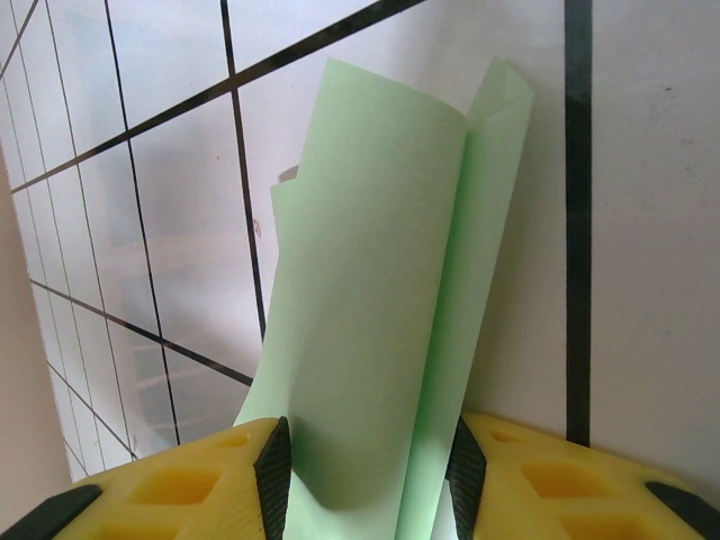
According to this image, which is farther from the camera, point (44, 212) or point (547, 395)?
point (44, 212)

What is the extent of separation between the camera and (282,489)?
0.301 feet

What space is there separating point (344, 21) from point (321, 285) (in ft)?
0.194

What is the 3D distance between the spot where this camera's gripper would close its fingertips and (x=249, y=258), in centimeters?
7.6

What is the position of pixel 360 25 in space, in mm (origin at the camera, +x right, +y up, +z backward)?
(0, 54, -95)

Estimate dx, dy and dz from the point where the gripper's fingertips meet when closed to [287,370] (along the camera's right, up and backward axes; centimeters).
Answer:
(-1.8, 1.3, -0.4)

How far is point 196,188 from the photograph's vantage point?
16.4cm

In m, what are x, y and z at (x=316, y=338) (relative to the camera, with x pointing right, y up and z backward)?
(-0.009, -0.013, -0.090)

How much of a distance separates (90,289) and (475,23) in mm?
316

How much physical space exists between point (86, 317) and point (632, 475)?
0.368 metres

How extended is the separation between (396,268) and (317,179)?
0.023 m

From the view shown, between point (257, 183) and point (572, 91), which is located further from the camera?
point (257, 183)

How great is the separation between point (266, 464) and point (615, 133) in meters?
0.077

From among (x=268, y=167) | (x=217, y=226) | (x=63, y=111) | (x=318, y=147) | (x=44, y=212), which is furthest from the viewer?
(x=44, y=212)

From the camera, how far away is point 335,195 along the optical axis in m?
0.084

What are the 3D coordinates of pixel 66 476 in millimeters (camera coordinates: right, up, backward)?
(-382, -263, -574)

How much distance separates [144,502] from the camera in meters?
0.065

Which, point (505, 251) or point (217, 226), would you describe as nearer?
point (505, 251)

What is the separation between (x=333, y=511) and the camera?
0.312ft

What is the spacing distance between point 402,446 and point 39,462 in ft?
2.183

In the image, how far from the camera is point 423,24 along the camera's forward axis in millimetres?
84

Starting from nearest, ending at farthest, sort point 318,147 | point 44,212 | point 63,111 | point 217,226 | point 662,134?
1. point 662,134
2. point 318,147
3. point 217,226
4. point 63,111
5. point 44,212

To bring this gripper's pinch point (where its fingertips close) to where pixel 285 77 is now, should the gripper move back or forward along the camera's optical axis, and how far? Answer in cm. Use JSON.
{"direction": "forward", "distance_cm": 2.3}

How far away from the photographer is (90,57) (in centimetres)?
22.3

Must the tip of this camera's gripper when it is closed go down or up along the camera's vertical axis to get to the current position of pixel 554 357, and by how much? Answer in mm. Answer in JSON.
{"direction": "up", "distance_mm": 20}

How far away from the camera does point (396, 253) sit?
8.1 centimetres

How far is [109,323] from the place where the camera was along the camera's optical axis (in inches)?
11.31
